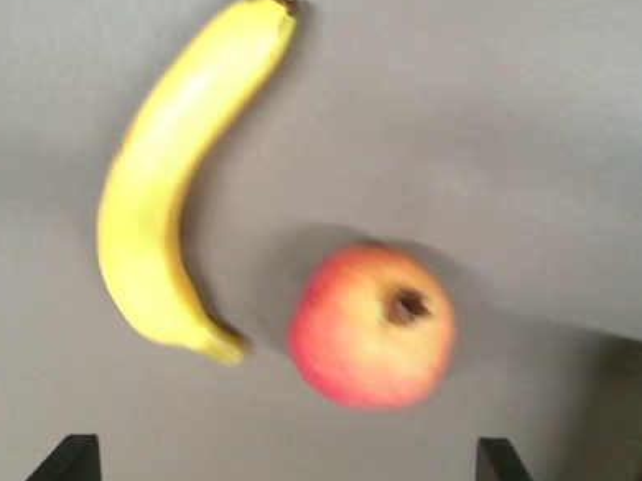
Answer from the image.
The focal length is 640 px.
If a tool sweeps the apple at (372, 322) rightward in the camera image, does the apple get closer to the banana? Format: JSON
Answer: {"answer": "no"}
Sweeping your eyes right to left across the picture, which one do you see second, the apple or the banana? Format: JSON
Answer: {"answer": "the banana"}
